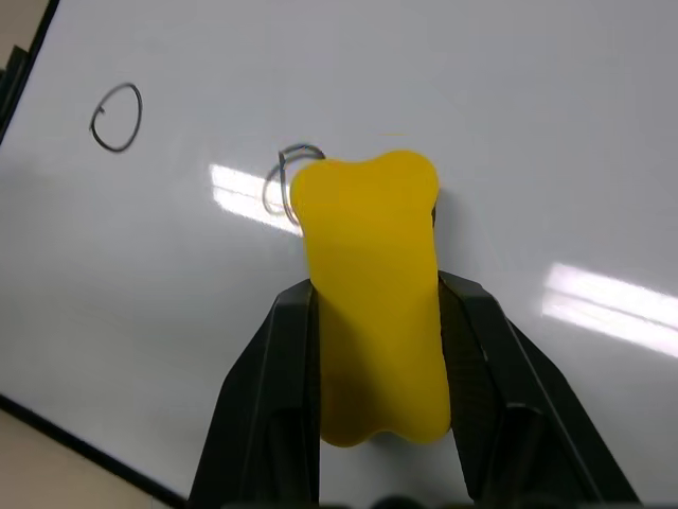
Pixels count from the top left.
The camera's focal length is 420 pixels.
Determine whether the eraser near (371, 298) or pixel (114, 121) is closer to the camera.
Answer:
The eraser near (371, 298) is nearer the lens.
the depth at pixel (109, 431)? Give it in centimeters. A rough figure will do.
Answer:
Pixel (109, 431) sits about 14 centimeters away.
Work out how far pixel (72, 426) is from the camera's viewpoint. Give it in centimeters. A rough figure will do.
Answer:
Looks like 14 centimeters.
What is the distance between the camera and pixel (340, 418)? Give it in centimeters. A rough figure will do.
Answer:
That's 9 centimeters.
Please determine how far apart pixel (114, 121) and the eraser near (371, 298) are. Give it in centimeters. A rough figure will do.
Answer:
It's about 13 centimeters.
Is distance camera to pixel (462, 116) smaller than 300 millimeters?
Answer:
yes
